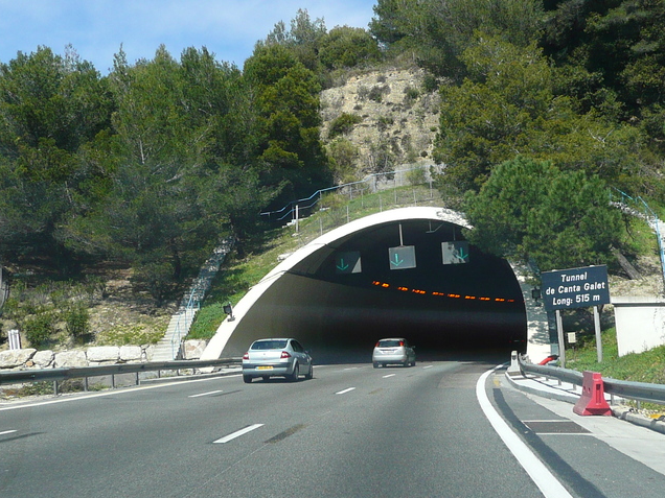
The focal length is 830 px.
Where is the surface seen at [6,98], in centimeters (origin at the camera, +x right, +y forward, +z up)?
(-1868, 4916, 871)

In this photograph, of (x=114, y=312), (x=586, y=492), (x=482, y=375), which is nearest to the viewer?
(x=586, y=492)

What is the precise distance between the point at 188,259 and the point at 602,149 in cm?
2384

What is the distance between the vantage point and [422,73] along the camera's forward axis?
252 ft

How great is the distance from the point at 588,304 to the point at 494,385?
3.54m

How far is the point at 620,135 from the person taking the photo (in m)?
37.8

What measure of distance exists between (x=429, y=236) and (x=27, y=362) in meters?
23.7

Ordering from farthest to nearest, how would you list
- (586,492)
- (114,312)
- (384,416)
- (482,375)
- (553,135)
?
(114,312)
(553,135)
(482,375)
(384,416)
(586,492)

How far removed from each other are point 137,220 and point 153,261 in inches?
98.4

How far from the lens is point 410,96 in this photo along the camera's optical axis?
75287mm

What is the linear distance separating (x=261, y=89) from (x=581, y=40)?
21.7m

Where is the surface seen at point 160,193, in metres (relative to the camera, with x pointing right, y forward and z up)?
(-9.13, 45.00, 2.98)

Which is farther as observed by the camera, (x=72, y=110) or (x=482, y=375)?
(x=72, y=110)

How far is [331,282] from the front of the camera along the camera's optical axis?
50.2m

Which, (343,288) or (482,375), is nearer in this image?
(482,375)

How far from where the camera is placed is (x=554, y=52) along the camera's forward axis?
5264cm

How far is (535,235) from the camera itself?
3272cm

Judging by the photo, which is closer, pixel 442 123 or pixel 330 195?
pixel 442 123

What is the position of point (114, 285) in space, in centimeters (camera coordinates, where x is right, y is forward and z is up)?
(-1286, 5044, -214)

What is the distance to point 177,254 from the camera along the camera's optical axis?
4706 cm

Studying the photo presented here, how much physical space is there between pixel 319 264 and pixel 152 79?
1786 centimetres

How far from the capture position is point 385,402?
17.6 meters

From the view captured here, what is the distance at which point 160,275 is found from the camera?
152 ft
